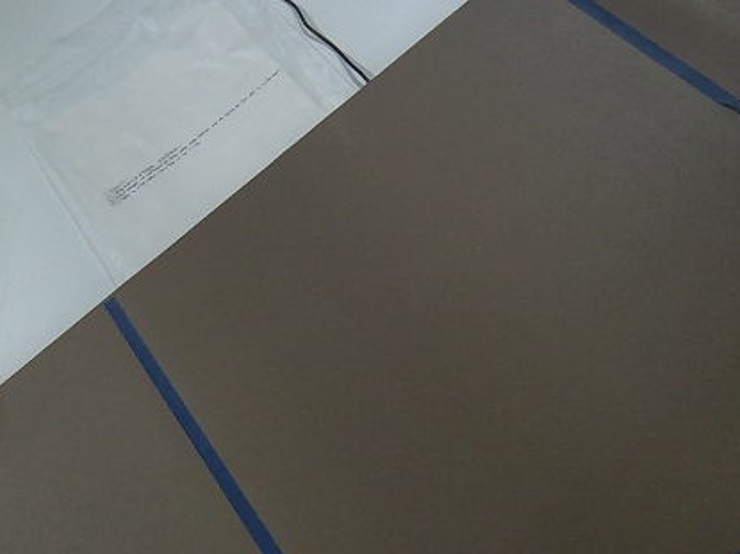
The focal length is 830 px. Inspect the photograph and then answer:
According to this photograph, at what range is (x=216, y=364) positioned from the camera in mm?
561

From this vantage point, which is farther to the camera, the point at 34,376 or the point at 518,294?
the point at 34,376

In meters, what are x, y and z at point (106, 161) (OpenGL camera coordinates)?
(-0.257, 0.113, -0.809)

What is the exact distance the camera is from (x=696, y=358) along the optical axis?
47.8 cm

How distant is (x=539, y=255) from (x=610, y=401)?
0.343 ft

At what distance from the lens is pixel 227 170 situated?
0.764 metres

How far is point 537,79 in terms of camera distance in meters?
0.588

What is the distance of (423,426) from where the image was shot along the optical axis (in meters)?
0.504

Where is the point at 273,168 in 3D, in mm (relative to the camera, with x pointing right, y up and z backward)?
(-71, 81, -617)

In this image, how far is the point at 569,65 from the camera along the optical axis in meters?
0.586

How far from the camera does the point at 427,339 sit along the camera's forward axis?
0.528 metres

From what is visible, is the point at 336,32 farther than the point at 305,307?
Yes

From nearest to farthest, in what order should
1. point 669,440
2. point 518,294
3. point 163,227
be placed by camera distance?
point 669,440
point 518,294
point 163,227

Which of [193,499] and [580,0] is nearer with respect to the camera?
[193,499]

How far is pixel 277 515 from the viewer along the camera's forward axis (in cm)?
50.6

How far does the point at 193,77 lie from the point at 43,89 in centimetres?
17.7

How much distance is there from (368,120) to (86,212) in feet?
1.074

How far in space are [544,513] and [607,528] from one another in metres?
0.034

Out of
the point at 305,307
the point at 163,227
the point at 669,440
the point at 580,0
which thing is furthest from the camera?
the point at 163,227

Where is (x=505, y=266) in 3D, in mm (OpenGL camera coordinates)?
(87, 7, -535)

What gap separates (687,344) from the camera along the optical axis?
0.483 metres

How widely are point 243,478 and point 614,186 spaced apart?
11.88 inches

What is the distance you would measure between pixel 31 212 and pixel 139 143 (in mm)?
127
